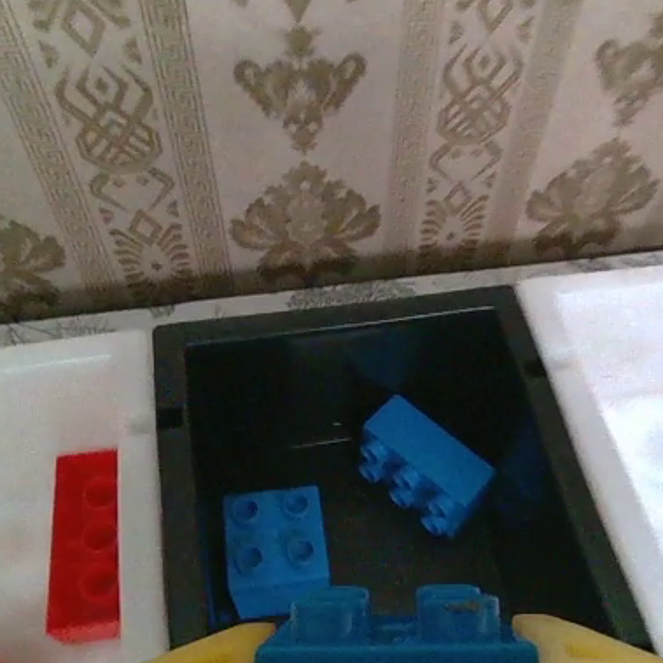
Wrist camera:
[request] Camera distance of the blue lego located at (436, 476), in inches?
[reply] approx. 9.5 inches
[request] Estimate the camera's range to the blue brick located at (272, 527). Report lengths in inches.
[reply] approx. 8.7 inches
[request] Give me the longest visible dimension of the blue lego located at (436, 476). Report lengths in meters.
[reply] approx. 0.049 meters
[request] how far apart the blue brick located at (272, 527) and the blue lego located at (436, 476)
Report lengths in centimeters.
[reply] approx. 6.0 centimeters
